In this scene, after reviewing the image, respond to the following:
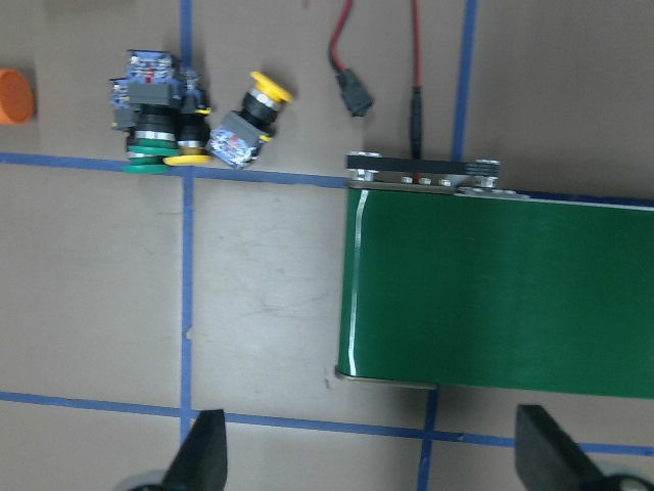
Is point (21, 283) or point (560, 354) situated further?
point (21, 283)

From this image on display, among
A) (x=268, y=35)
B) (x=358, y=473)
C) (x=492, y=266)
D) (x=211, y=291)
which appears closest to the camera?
(x=492, y=266)

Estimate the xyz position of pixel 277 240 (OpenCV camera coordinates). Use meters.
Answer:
(-0.048, -0.006, 0.438)

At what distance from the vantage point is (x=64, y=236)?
1.458 feet

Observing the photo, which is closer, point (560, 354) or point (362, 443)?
point (560, 354)

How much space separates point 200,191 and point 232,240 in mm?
53

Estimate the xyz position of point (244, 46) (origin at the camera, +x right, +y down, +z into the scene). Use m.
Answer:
(-0.073, -0.174, 0.410)

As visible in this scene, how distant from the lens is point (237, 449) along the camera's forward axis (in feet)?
1.57

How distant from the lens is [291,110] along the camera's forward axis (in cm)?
41.7

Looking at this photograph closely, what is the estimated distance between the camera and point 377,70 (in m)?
0.41

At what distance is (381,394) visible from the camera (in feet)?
1.51

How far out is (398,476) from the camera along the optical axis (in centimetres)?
47.7

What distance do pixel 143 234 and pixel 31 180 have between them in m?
0.11

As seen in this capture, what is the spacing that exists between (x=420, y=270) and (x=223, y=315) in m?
0.20

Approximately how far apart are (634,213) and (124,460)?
518mm

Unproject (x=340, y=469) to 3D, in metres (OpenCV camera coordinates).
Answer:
(0.011, 0.223, 0.478)

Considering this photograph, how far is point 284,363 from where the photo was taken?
459 mm

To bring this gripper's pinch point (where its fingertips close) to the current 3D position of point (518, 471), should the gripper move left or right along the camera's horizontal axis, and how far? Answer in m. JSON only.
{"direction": "right", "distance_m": 0.045}

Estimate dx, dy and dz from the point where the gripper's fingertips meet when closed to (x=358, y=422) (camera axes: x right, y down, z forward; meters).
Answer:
(0.016, 0.116, 0.308)

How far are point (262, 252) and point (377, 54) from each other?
20.1 centimetres

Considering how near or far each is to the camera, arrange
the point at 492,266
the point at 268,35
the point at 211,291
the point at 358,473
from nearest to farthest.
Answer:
the point at 492,266 → the point at 268,35 → the point at 211,291 → the point at 358,473

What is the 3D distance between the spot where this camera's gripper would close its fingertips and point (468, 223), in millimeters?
230

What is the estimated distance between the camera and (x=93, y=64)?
1.367ft

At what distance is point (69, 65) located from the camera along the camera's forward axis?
0.42 m

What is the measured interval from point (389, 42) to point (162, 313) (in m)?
0.32

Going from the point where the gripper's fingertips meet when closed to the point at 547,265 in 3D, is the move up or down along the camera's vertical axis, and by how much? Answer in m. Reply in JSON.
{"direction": "up", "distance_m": 0.044}

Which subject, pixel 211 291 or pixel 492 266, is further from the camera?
pixel 211 291
